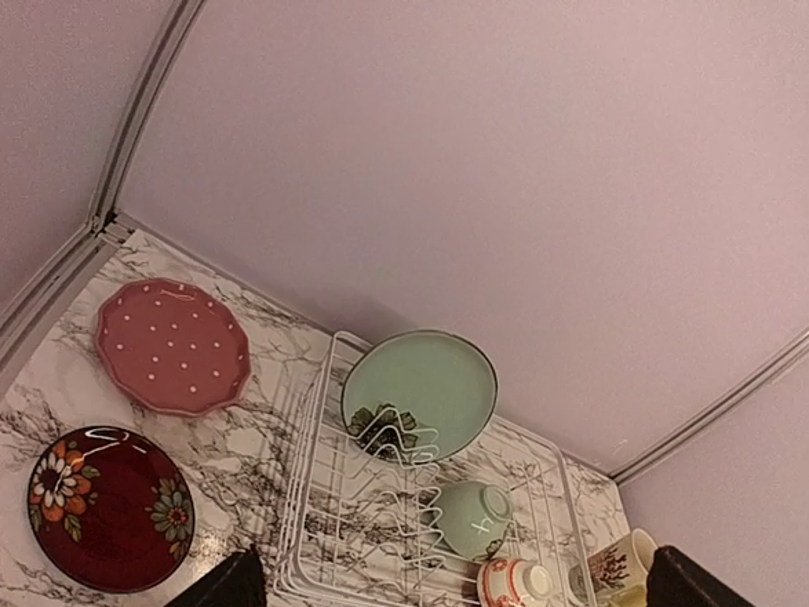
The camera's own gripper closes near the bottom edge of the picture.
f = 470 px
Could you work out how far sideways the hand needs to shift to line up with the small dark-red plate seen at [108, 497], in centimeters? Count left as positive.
31.1
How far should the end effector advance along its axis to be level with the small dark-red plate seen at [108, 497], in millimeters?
174
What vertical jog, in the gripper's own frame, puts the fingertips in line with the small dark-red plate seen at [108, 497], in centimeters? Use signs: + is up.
-17.8
